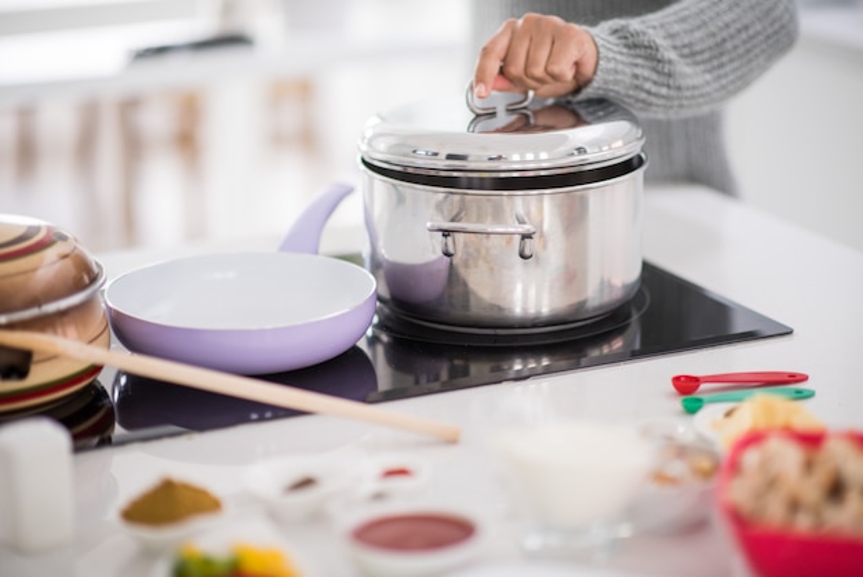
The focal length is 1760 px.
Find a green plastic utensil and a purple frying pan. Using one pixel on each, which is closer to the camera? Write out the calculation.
Green plastic utensil: at (742, 395), depth ~ 134.6 cm
Purple frying pan: at (248, 304), depth ~ 151.3 cm
Comparison: 134.6 < 151.3
Closer: green plastic utensil
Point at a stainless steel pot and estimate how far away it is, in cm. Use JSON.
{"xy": [503, 213], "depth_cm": 143.4}
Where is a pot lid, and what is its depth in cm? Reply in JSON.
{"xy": [501, 134], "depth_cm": 146.5}
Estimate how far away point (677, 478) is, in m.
1.188
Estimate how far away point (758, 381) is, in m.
1.383
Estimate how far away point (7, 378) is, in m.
1.292
